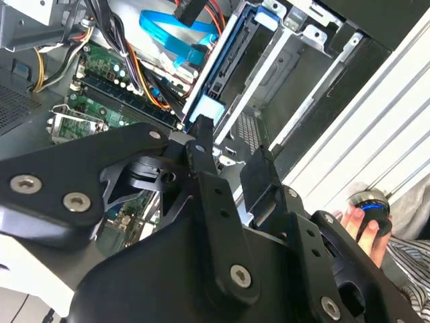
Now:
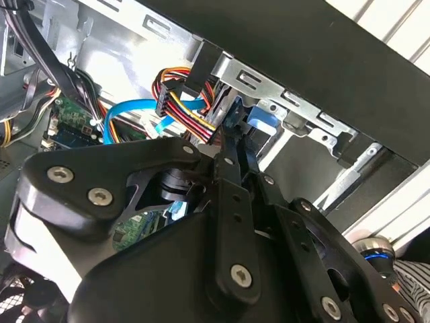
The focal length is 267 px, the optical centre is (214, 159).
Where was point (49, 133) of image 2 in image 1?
[77, 76]
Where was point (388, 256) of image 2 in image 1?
[383, 206]
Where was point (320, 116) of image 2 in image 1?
[312, 6]
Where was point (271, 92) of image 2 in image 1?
out of view
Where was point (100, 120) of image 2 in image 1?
[126, 53]
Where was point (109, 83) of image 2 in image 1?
[131, 34]
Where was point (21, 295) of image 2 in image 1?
hidden
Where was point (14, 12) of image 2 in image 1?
out of view
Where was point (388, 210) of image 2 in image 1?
[382, 161]
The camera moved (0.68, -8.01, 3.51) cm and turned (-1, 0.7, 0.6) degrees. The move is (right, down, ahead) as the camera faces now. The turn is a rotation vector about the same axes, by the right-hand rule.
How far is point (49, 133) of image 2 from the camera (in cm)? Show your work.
Same point in image 1: (77, 76)
Lens distortion: small
Corrected for the turn = (77, 76) rotated by (1, -0.7, -0.6) degrees = (71, 72)
Shift in y = 72 - 133 = -61 px
Pixels from centre = 72 - 159 = -87 px
Depth = (focal length * move down - pixels from centre * move ahead) / shift = (267 * (-8.01) - (-87) * 3.51) / (-61) = (-2138.67 - (-305.37)) / (-61) = -1833.3 / (-61) = 30.1 cm
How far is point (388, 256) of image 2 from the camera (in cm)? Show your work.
Same point in image 1: (383, 206)
Lens distortion: small
Corrected for the turn = (383, 206) rotated by (1, -0.7, -0.6) degrees = (378, 199)
Shift in y = 199 - 256 = -57 px
Pixels from centre = 199 - 159 = 40 px
Depth = (focal length * move down - pixels from centre * move ahead) / shift = (267 * (-8.01) - 40 * 3.51) / (-57) = (-2138.67 - 140.4) / (-57) = -2279.07 / (-57) = 40.0 cm
